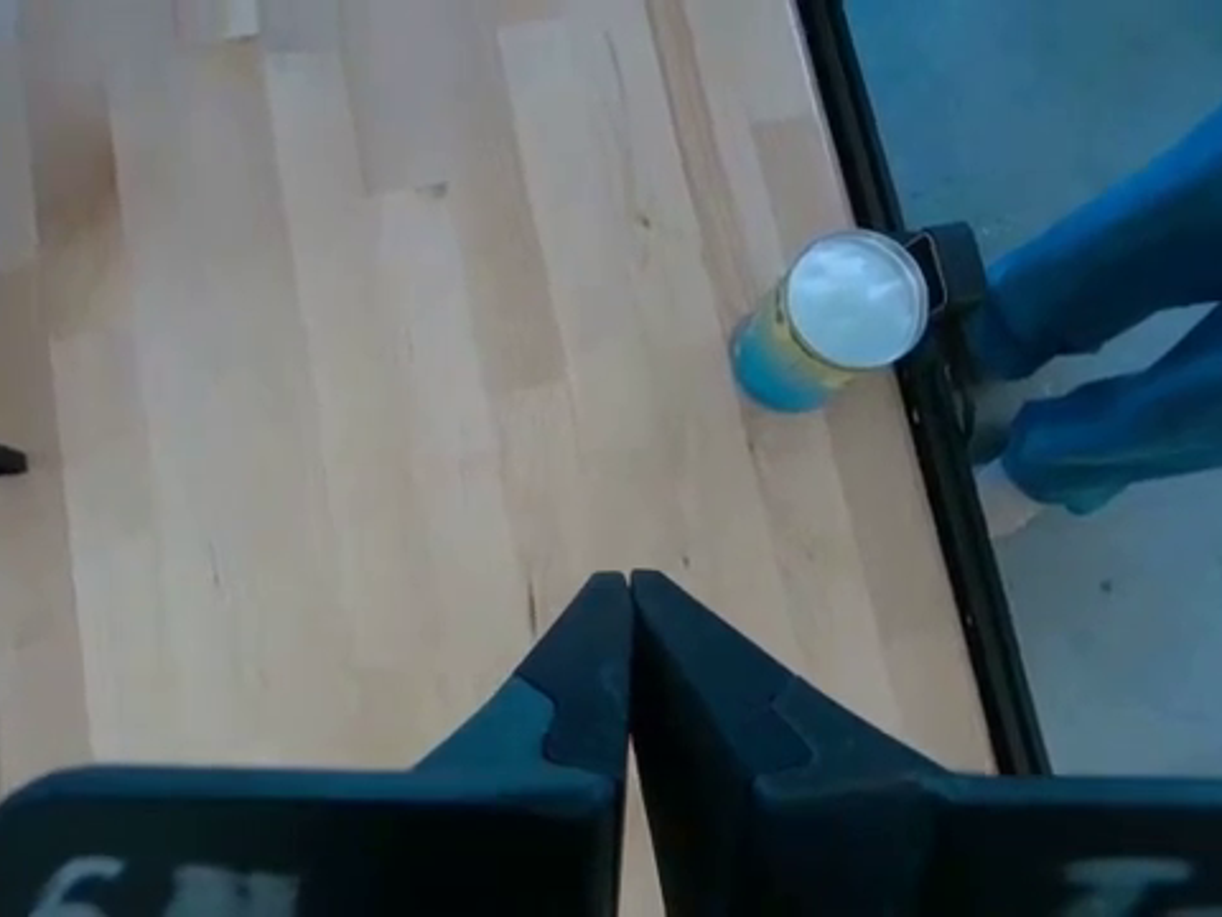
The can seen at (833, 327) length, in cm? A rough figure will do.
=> It's 11 cm long.
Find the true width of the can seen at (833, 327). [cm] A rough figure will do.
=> Looks like 6 cm.
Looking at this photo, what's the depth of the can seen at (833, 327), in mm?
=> Close to 376 mm.
